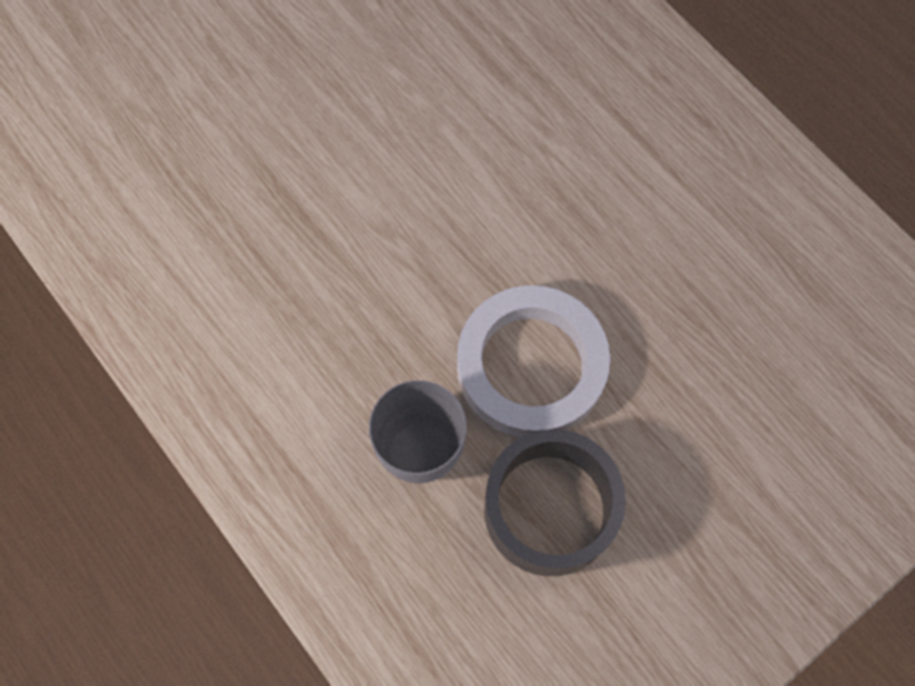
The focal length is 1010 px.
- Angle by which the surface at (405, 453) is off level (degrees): 0°
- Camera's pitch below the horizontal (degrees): 71°
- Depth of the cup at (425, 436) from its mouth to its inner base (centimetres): 6.9cm
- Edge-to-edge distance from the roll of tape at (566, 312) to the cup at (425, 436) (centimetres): 2.0cm
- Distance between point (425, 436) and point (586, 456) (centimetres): 12.0cm
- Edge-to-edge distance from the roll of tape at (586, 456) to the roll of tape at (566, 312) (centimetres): 0.6cm
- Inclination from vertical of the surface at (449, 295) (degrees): 90°
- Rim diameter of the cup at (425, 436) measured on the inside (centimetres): 6.2cm
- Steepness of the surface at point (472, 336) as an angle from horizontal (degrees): 0°
